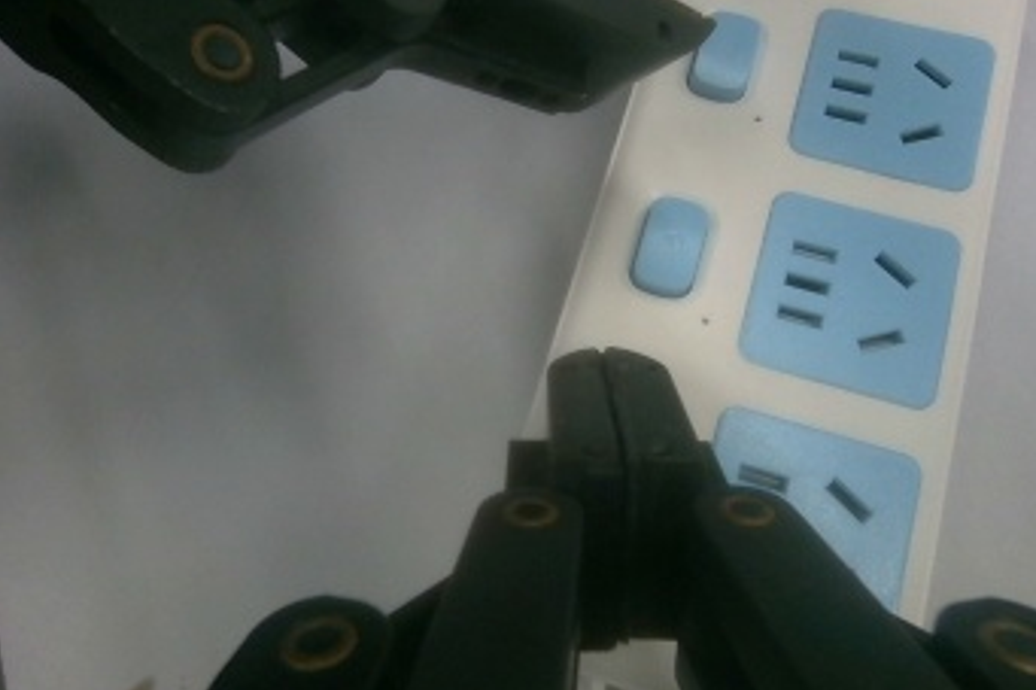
From this vantage point, how far off is the blue switch seen at x=675, y=229? Spell it out.
One hundred nineteen millimetres
Quick check: width of the blue switch seen at x=675, y=229? Spell it out.
Eleven millimetres
How much does the blue switch seen at x=675, y=229 measure along its longest side? Spell it out.
Eighteen millimetres
